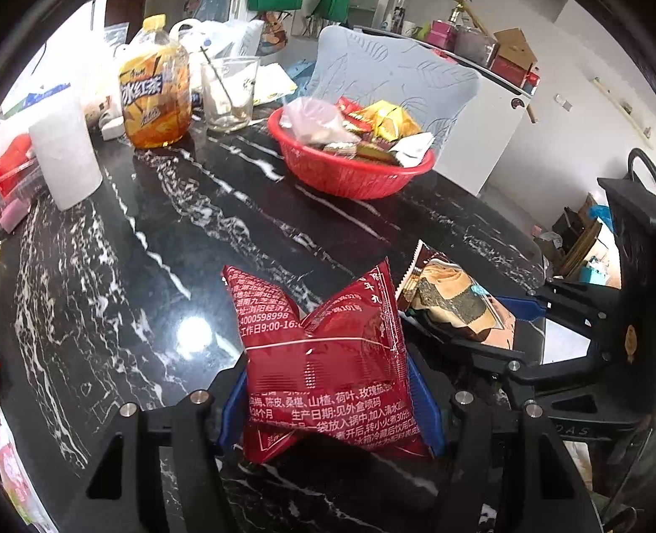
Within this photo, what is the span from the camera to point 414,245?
228mm

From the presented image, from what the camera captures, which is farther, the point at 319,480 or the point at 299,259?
the point at 299,259

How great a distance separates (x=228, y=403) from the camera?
6.8cm

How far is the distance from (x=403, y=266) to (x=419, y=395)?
143 mm

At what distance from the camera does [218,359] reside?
13.7 centimetres

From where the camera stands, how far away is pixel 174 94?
0.754ft

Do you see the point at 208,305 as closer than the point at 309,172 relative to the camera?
Yes

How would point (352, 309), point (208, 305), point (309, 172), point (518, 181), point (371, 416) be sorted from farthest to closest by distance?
point (518, 181) → point (309, 172) → point (208, 305) → point (352, 309) → point (371, 416)

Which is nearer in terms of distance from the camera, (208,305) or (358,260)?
(208,305)

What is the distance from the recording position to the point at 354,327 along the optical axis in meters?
0.087

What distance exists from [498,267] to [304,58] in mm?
2160

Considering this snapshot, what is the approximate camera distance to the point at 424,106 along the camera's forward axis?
0.495 metres

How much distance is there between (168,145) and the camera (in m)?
0.280

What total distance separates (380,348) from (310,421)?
1.40 inches

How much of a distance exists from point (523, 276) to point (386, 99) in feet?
1.699

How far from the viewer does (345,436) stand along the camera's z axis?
68mm

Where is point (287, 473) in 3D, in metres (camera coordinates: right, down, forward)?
(-0.022, 0.109, 0.103)

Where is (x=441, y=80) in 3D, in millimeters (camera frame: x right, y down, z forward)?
(265, -446, 450)

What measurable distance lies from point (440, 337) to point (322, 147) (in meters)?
0.167

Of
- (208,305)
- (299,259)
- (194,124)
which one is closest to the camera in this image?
(208,305)

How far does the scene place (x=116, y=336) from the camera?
0.127 meters

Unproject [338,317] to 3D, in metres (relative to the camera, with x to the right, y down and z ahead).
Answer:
(0.004, 0.018, 0.090)

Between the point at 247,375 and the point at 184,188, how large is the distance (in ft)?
0.733
